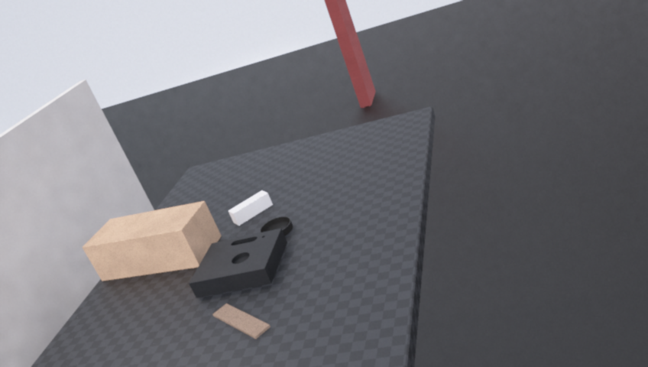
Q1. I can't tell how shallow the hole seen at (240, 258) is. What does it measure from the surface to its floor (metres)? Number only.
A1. 0.007

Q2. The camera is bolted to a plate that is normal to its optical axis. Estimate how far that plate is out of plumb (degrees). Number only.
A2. 24

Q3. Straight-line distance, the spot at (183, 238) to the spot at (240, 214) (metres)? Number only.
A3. 0.151

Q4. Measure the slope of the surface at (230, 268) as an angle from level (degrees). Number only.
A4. 0

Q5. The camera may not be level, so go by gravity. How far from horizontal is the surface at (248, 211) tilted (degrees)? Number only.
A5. 90

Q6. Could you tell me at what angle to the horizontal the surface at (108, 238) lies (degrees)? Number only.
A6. 0

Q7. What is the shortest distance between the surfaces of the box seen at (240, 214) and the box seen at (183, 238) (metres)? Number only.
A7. 0.040

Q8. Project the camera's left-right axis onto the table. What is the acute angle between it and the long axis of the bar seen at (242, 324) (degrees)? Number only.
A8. 47

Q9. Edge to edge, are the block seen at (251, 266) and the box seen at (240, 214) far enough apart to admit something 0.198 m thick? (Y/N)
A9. N

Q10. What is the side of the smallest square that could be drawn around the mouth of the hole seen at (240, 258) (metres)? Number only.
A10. 0.033

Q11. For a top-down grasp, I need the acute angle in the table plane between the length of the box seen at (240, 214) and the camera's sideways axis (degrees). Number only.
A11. 35

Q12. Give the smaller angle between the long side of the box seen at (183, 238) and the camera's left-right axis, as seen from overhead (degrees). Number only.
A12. 16

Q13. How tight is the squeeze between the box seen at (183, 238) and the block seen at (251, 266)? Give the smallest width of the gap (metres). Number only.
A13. 0.027

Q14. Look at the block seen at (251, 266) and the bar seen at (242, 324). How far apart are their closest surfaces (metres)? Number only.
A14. 0.038

